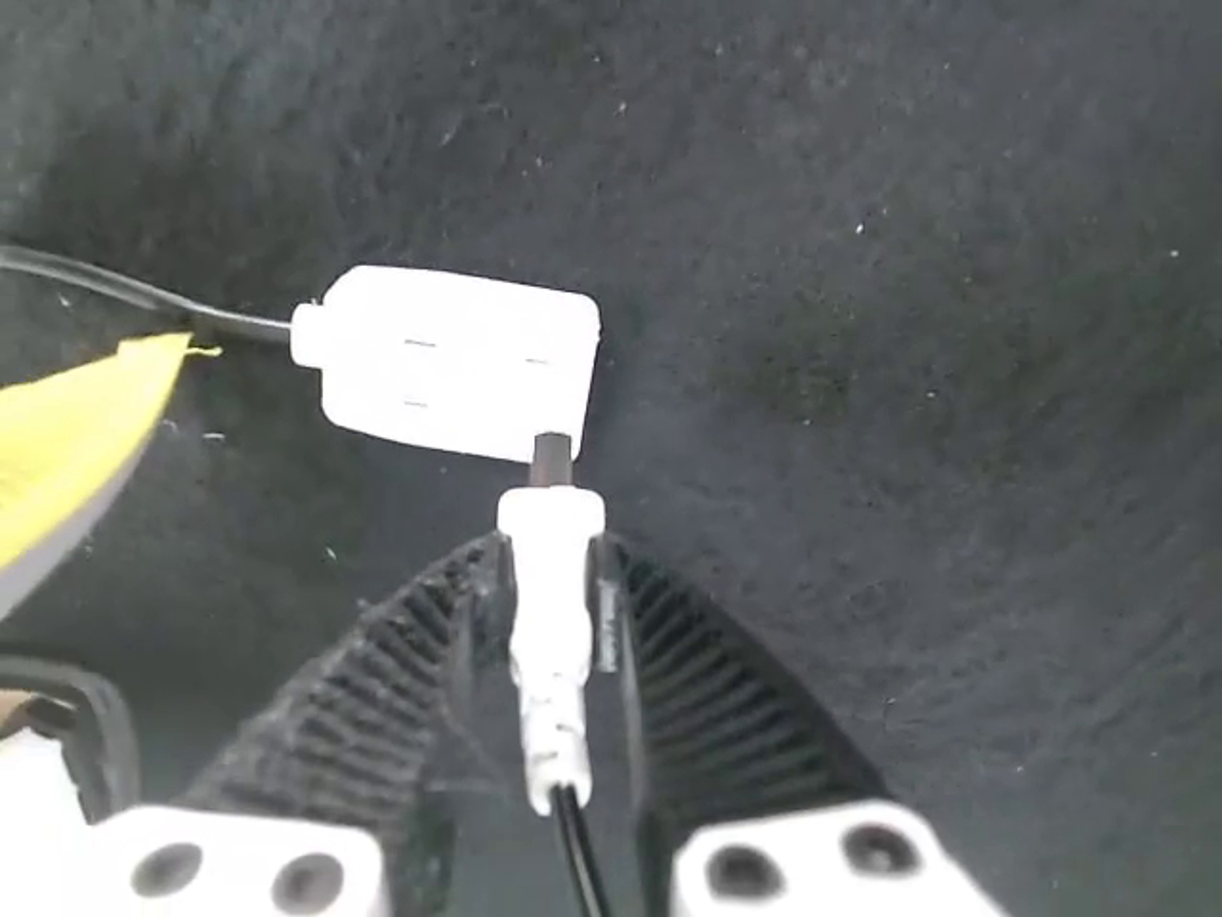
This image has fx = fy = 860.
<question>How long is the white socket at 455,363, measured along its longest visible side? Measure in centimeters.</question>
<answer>Roughly 5.7 centimeters</answer>
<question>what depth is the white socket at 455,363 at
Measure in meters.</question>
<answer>Roughly 0.158 meters</answer>
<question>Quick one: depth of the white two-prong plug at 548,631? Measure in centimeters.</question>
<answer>Roughly 12.5 centimeters</answer>
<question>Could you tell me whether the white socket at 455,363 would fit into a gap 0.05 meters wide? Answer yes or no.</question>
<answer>Yes</answer>
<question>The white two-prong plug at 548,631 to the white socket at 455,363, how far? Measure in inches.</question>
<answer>Roughly 2.2 inches</answer>
